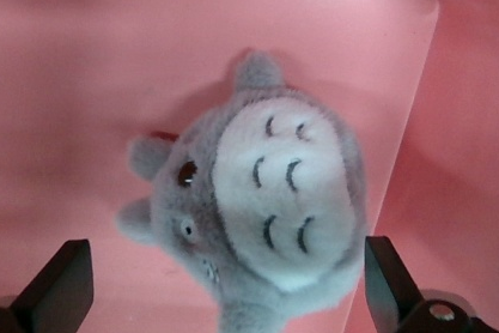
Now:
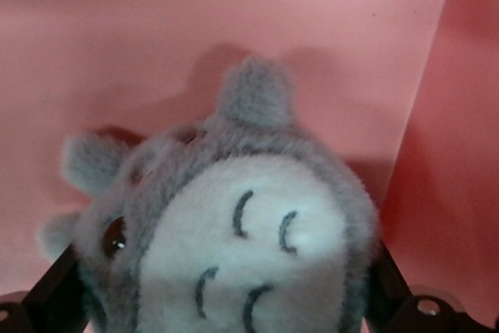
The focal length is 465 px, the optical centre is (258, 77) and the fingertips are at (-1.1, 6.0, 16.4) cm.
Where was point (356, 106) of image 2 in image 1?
[372, 97]
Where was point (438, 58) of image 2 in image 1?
[433, 63]
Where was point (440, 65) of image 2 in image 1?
[434, 68]
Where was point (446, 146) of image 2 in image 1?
[443, 126]
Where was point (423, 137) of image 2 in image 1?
[422, 119]
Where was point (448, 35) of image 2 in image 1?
[440, 48]
